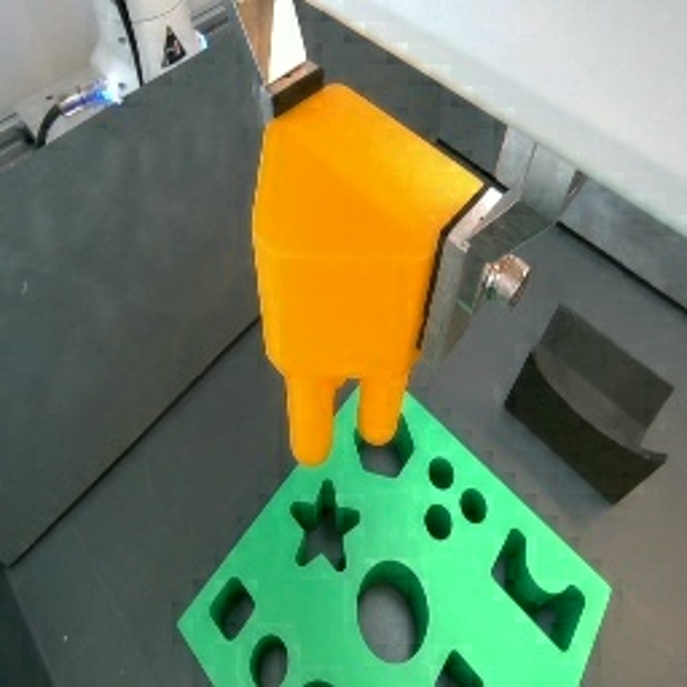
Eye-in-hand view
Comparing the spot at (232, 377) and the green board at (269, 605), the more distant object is the spot at (232, 377).
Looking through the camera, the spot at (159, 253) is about 386 millimetres away.
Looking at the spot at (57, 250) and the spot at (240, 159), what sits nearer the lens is the spot at (57, 250).
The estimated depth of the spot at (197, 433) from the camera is 419 millimetres.
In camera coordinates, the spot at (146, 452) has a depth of 409 millimetres.
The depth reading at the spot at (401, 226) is 114 millimetres.
